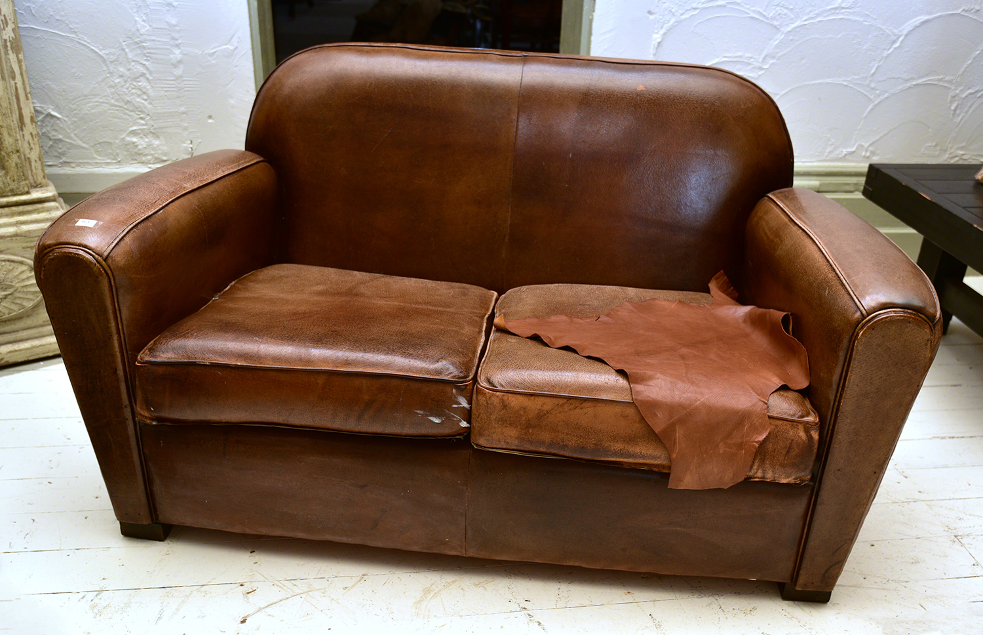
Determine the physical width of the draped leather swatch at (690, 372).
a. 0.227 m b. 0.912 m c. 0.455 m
c.

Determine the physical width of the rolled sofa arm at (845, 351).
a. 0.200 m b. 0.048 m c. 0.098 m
a.

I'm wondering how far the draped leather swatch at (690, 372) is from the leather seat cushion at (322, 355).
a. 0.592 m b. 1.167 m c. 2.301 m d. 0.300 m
a.

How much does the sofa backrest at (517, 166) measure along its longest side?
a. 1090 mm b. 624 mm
a.

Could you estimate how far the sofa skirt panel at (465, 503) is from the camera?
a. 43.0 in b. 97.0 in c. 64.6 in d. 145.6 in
c.

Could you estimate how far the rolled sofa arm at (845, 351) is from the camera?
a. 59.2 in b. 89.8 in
a.

